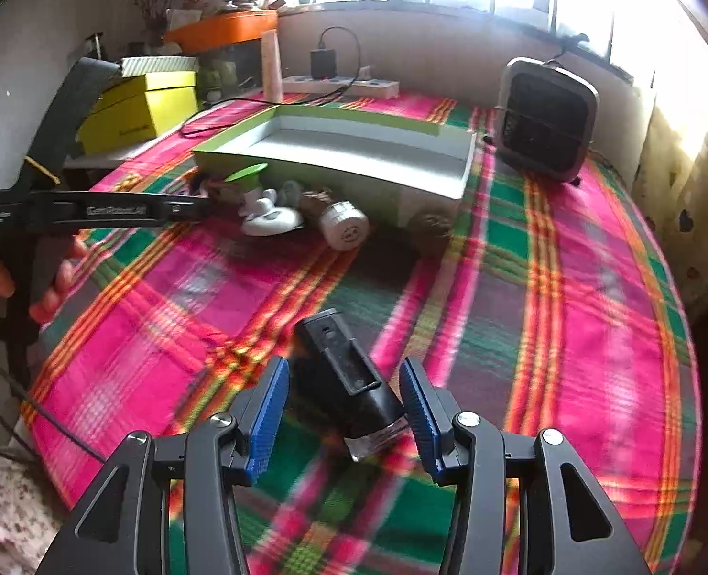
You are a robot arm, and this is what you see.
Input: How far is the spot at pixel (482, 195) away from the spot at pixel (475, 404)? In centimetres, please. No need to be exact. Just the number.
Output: 19
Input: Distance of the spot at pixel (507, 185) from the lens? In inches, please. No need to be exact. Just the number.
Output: 10
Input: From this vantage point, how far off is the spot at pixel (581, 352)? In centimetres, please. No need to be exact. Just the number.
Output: 14
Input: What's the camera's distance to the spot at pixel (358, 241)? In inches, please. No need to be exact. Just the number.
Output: 7
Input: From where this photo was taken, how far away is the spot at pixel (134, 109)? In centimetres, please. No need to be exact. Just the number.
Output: 34
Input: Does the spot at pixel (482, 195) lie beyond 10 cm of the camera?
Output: Yep.
